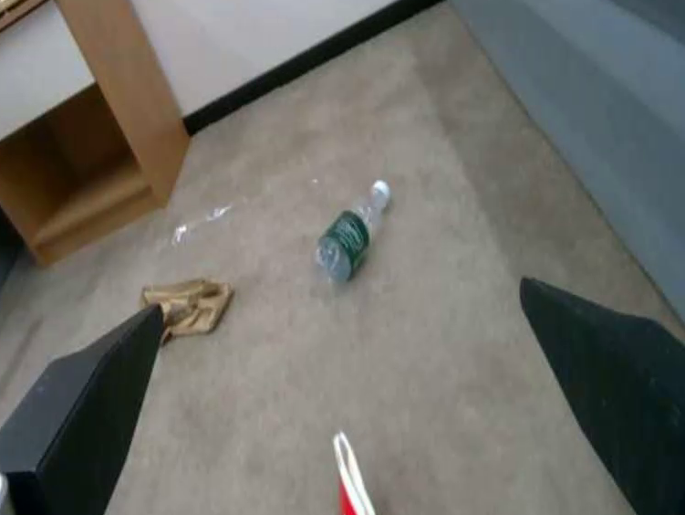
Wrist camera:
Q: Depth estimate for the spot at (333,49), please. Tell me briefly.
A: It's 130.1 cm away.
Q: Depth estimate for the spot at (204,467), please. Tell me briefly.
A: It's 56.4 cm away.
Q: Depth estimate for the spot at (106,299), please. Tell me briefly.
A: It's 92.7 cm away.
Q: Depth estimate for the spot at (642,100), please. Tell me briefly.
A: It's 38.8 cm away.
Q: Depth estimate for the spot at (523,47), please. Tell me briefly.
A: It's 65.0 cm away.
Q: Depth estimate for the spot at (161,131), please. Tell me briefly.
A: It's 119.0 cm away.
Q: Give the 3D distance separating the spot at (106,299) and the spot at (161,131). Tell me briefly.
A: It's about 41.9 cm.
